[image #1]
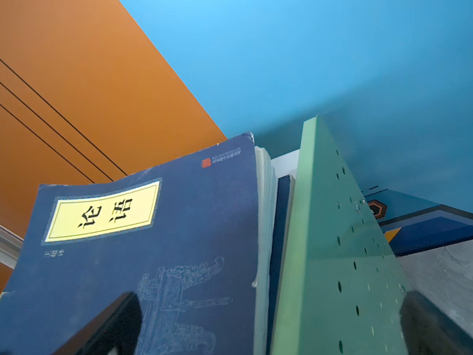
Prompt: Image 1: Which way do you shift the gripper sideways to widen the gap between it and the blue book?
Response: Right.

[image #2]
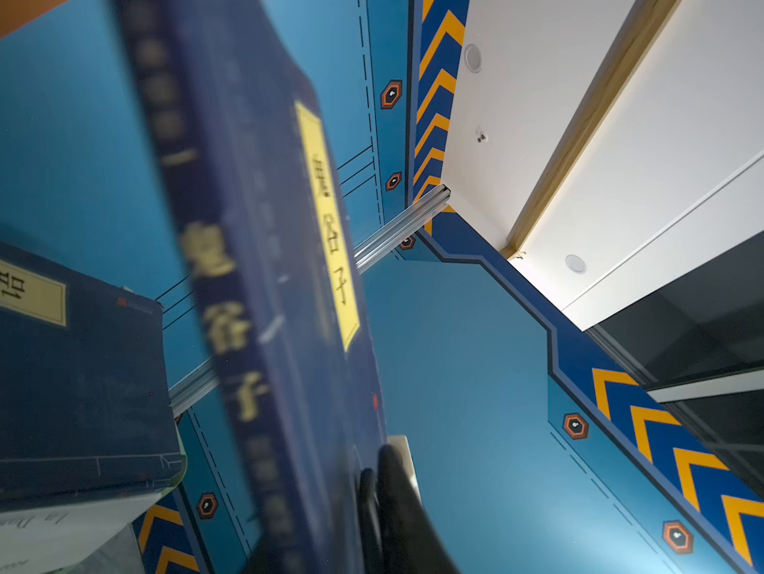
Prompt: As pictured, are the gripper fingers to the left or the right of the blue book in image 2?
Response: Right.

